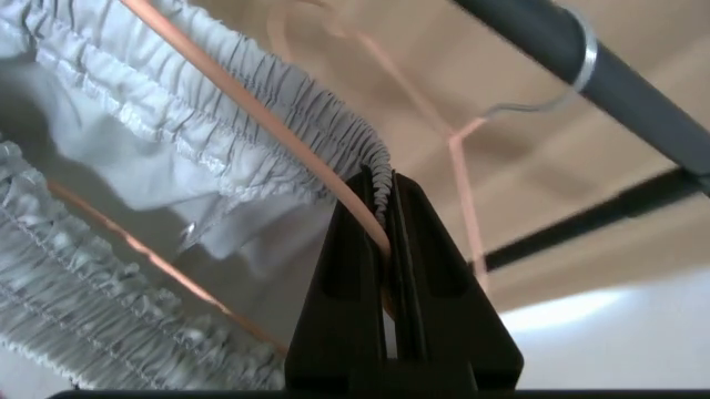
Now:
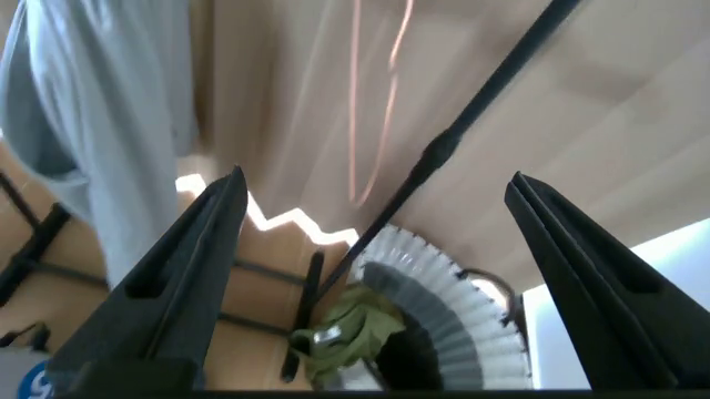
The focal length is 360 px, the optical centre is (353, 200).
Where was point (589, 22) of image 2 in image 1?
[557, 131]
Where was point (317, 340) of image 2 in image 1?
out of view
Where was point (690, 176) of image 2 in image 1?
[620, 257]
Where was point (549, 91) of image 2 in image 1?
[511, 178]
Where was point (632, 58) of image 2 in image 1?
[589, 161]
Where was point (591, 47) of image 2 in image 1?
[555, 149]
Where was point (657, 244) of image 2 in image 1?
[586, 304]
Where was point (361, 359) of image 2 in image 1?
out of view
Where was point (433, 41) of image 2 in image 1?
[406, 132]
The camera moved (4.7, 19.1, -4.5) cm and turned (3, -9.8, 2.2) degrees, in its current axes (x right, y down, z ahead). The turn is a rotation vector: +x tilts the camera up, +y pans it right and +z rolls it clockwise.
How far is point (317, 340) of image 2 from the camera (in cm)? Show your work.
In image 1: out of view, so can't triangulate
Depth: about 64.3 cm
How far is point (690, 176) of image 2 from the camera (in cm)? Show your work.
In image 1: (620, 257)
Lens distortion: small
With the camera's turn undone = (620, 257) rotated by (-3, 9.8, -2.2) degrees = (737, 274)
Disparity in y = 274 - 176 = 98 px
Pixels from centre = 274 - 200 = 74 px
Depth = (focal length * move down - pixels from centre * move ahead) / disparity = (360 * 19.1 - 74 * (-4.5)) / 98 = (6876 - (-333)) / 98 = 7209 / 98 = 73.6 cm
